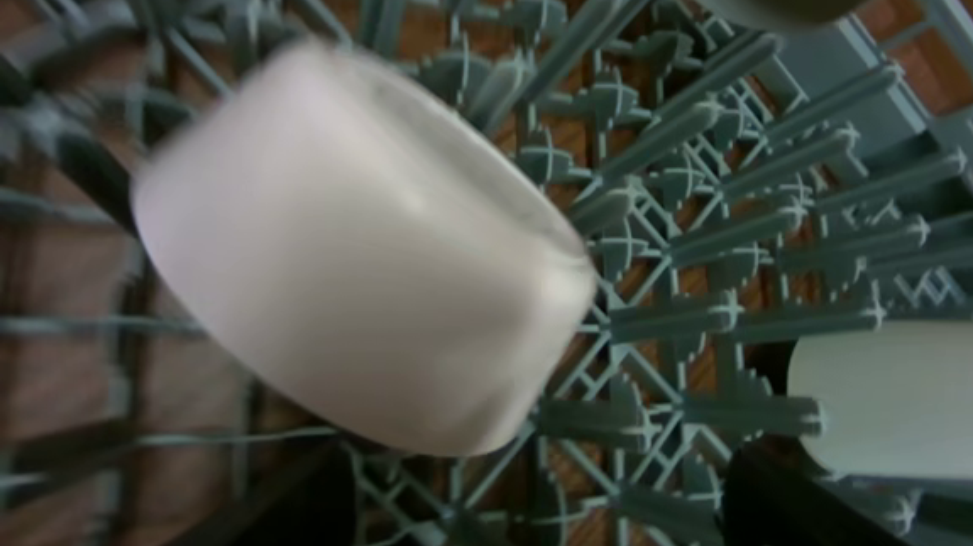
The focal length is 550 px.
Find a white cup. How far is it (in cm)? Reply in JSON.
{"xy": [929, 398], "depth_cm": 20.9}
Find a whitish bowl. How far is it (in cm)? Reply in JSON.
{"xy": [364, 245], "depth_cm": 11.5}
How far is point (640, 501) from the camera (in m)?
0.221
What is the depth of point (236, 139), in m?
0.116
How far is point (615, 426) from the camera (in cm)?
18.0
